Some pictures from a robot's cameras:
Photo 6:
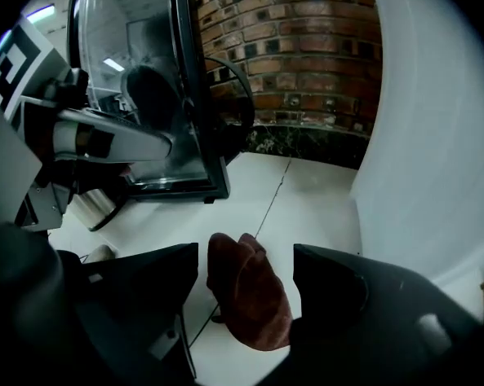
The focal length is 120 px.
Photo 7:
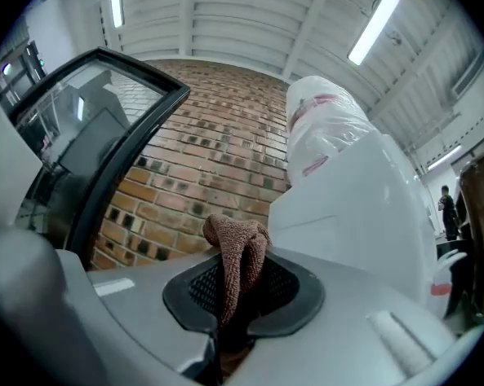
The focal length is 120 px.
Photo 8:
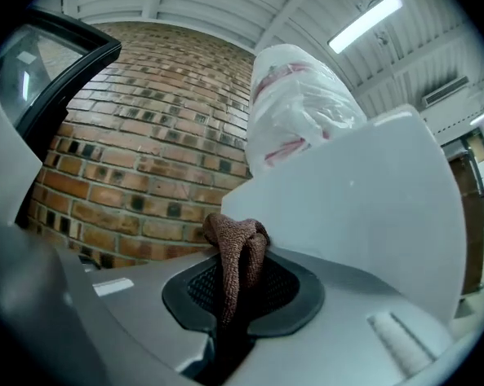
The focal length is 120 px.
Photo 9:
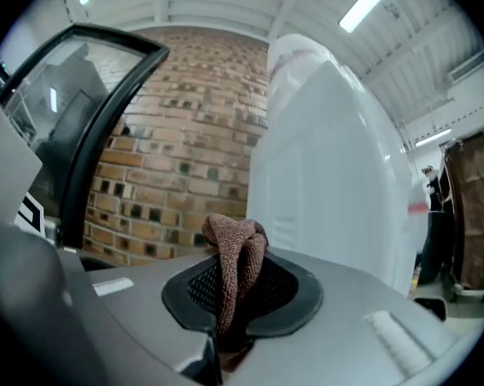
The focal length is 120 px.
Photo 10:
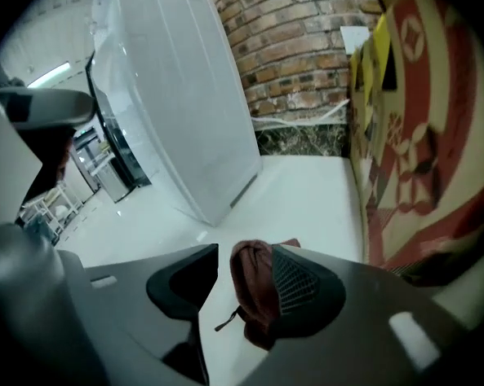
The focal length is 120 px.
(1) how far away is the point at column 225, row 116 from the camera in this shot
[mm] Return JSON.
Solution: {"answer_mm": 260}
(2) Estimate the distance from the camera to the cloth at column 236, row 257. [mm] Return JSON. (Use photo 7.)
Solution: {"answer_mm": 79}
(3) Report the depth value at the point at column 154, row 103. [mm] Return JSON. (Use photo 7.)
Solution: {"answer_mm": 198}
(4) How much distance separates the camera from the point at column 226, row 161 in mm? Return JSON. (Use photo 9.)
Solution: {"answer_mm": 465}
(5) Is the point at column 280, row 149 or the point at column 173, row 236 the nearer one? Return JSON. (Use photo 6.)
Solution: {"answer": "point at column 173, row 236"}
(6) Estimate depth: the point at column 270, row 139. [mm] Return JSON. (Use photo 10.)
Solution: {"answer_mm": 475}
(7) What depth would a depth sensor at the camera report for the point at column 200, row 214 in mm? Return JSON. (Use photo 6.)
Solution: {"answer_mm": 289}
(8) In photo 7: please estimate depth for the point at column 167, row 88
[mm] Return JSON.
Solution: {"answer_mm": 219}
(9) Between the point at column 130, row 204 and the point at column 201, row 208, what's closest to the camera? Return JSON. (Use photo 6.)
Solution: {"answer": "point at column 201, row 208"}
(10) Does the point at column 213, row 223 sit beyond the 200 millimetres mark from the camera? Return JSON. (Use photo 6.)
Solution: {"answer": true}
